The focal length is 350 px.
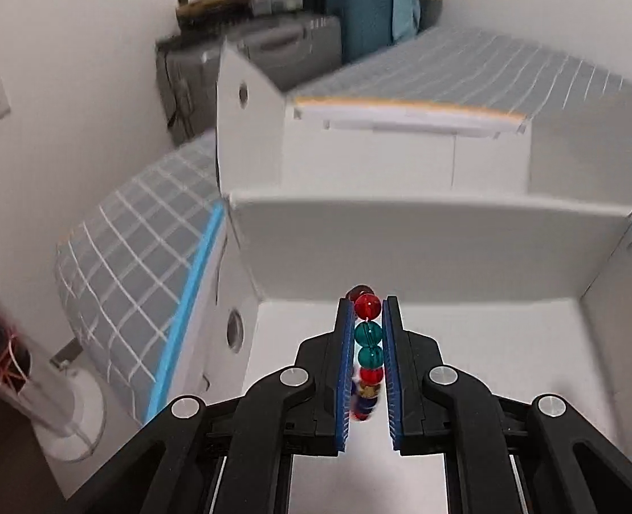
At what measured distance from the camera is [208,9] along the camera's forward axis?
65.0 cm

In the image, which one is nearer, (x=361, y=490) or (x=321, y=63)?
(x=361, y=490)

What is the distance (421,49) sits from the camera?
0.85 meters

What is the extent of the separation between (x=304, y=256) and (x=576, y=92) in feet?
2.97

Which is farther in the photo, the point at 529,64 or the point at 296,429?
the point at 529,64

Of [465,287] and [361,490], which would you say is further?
[465,287]

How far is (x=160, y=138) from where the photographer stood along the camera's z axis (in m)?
0.84

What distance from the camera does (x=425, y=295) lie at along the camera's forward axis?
297 mm

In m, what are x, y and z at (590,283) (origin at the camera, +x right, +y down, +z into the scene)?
(0.264, 0.033, 0.265)

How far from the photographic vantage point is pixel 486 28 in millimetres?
929

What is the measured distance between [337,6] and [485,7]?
565 mm

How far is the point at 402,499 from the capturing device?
0.657 feet

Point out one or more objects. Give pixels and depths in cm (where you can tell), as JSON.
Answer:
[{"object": "open white box", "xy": [426, 253], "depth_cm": 25.7}, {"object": "multicoloured bead bracelet", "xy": [369, 349]}]

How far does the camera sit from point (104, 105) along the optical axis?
0.68m

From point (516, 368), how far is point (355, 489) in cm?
16.5

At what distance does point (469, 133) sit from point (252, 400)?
1.474ft

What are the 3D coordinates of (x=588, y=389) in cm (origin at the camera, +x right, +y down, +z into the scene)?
(23.3, 12.5, 22.3)

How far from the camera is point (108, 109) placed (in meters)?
0.69
